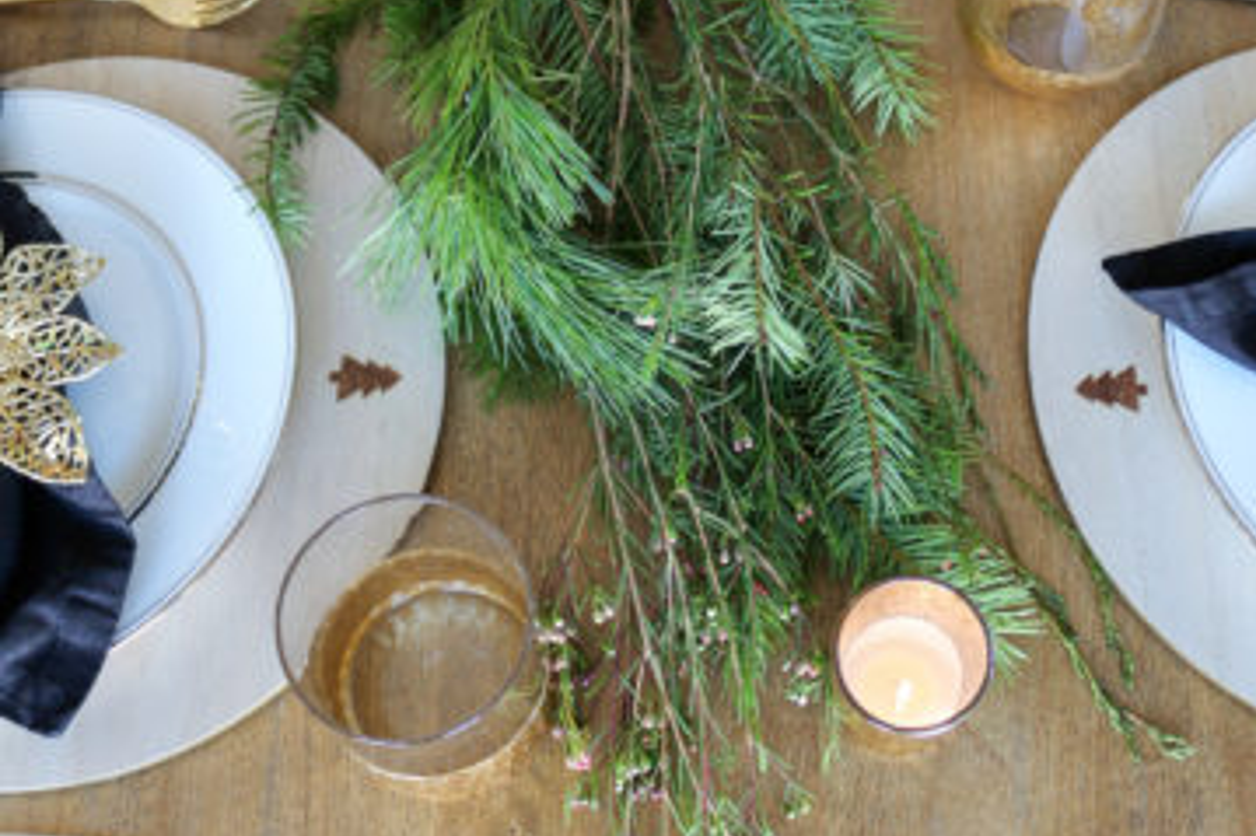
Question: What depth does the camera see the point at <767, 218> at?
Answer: roughly 0.737 m

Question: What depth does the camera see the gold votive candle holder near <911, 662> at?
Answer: roughly 0.726 m

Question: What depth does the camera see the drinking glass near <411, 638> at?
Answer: roughly 0.723 m

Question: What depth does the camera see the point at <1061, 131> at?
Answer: roughly 0.836 m

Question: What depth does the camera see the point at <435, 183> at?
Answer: roughly 0.712 m

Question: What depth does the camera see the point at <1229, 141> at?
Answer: roughly 0.808 m

